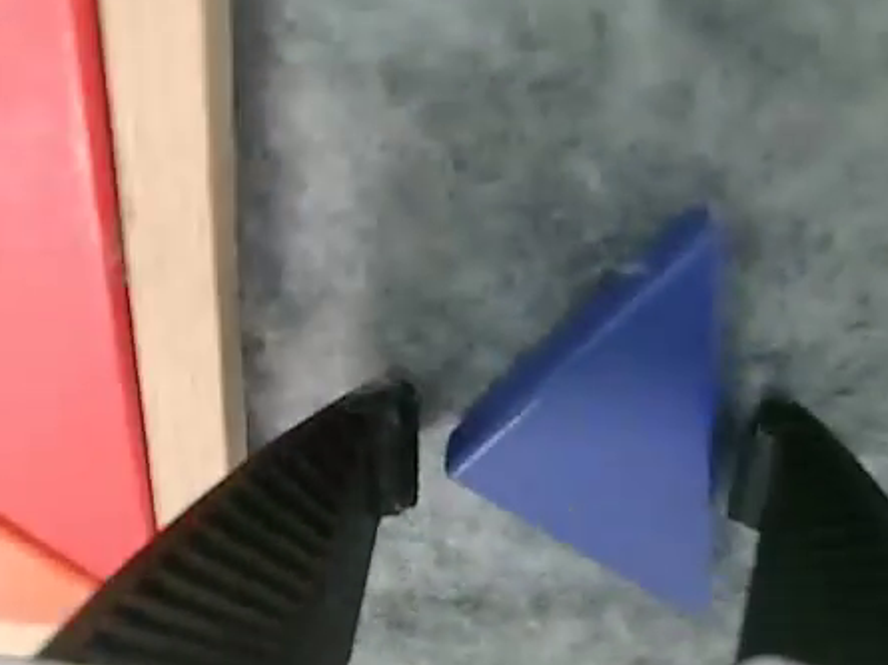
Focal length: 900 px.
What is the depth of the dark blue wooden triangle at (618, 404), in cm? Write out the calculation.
Physical size: about 2.9 cm
Edges: (482, 398), (717, 410)
Apparent size = sqrt((717 - 482)^2 + (410 - 398)^2) = 235 px
Depth = focal length * physical size / apparent size = 900 * 2.9 / 235 = 11.1 cm
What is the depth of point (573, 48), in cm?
9.3
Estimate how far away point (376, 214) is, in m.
0.104
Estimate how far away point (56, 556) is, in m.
0.123
